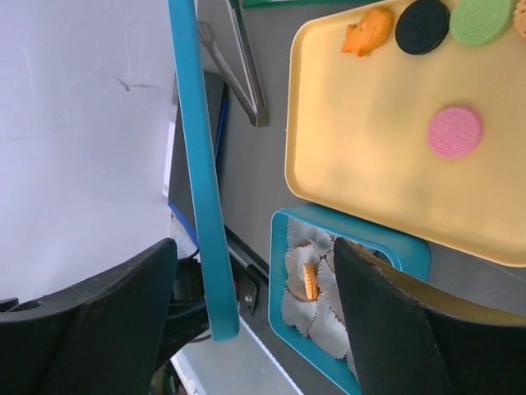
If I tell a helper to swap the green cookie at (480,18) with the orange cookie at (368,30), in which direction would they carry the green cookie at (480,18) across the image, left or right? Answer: Left.
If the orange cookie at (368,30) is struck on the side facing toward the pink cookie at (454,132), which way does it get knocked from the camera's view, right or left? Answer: Left.
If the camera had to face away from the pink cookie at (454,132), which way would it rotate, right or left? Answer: Left.
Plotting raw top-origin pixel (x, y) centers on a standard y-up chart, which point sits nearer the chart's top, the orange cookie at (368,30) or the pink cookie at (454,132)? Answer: The pink cookie.
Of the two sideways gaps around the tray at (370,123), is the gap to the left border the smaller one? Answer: No.
